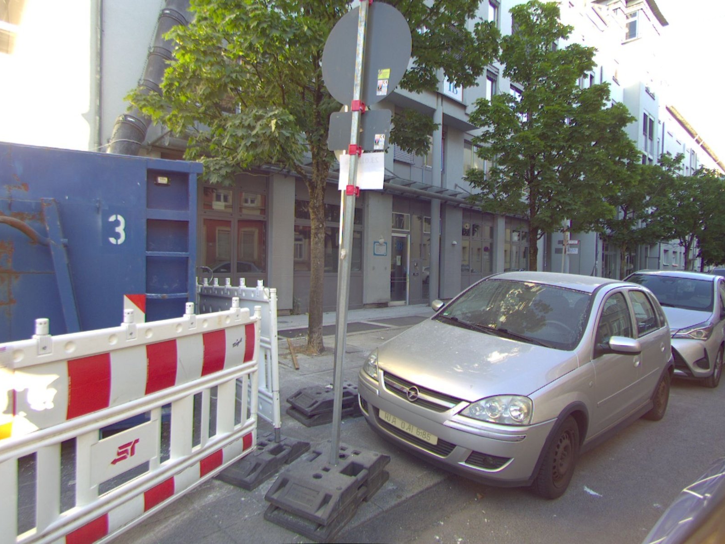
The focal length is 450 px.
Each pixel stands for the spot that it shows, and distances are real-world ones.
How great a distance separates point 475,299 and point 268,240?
7541mm

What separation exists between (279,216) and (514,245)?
51.1 ft

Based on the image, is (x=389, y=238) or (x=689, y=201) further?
(x=689, y=201)

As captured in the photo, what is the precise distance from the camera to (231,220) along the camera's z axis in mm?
10202

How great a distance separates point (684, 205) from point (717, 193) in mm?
4323

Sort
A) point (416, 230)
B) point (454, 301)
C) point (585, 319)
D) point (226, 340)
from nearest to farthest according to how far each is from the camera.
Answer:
point (585, 319) < point (454, 301) < point (226, 340) < point (416, 230)

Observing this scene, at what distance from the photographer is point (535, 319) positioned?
388 centimetres

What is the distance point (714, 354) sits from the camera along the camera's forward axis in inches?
239

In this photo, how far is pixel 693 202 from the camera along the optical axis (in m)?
25.1

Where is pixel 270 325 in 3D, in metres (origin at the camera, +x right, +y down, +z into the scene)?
(-1.95, 1.09, 9.45)

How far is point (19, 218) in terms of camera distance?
278 cm

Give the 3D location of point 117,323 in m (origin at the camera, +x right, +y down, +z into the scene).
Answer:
(-1.75, 0.36, 3.12)

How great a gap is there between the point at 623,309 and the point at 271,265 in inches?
325

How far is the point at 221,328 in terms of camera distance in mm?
8778

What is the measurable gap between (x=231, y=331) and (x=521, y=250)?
15.7m

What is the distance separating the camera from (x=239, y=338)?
7.77 metres

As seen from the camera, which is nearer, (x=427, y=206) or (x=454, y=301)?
(x=454, y=301)

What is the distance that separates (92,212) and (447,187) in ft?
39.8

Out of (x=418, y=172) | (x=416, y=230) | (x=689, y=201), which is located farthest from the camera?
(x=689, y=201)

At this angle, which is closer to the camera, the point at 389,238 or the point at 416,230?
the point at 389,238

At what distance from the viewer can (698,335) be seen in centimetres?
623

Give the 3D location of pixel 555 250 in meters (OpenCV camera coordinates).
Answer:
(10.81, -1.16, 25.99)

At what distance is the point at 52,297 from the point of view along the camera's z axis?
2906 mm
